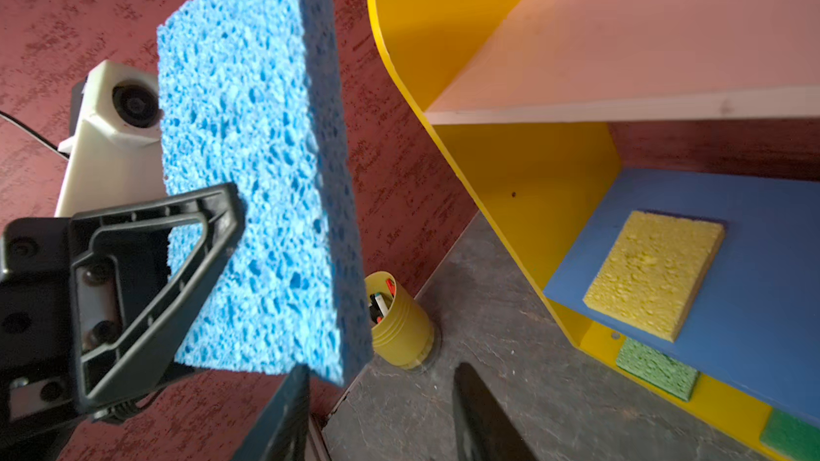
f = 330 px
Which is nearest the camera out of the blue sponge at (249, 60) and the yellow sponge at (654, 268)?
blue sponge

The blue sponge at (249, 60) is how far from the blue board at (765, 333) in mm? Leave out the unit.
409

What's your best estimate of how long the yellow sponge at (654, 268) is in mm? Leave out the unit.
122

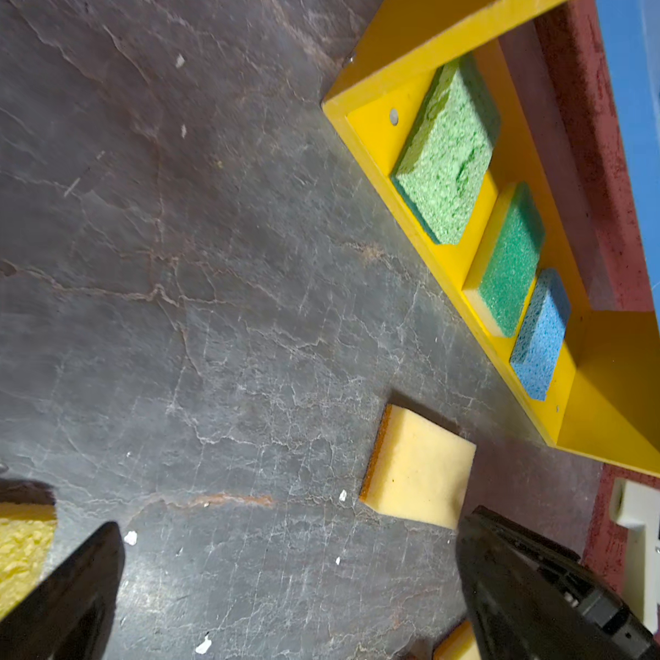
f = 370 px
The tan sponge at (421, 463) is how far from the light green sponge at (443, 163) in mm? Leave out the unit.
204

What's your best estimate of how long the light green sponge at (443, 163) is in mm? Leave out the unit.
114

